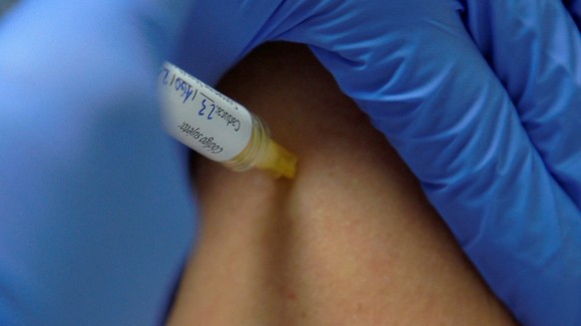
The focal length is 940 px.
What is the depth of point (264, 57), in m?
0.27
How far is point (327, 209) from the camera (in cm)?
25.4
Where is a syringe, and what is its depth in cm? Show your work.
Position in the image: (219, 126)
Edge pixels: (159, 85), (292, 176)
Span in pixels = √((292 - 159)² + (176 - 85)²) = 161 px
Physical span ≈ 3.7 cm
Distance from the camera = focal length × physical span / span in pixels = 940 × 3.7 / 161 = 21.6 cm
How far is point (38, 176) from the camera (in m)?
0.15
